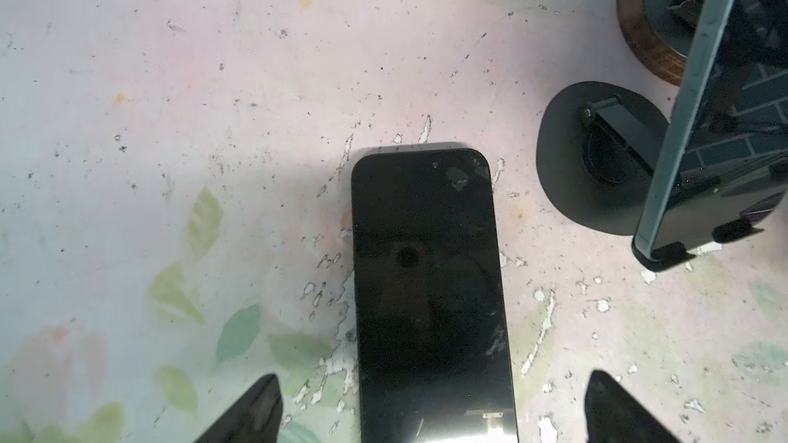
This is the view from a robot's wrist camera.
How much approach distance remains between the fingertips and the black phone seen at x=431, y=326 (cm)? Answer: 6.3 centimeters
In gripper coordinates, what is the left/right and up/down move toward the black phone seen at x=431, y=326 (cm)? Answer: right: 0.2 centimeters / down: 4.6 centimeters
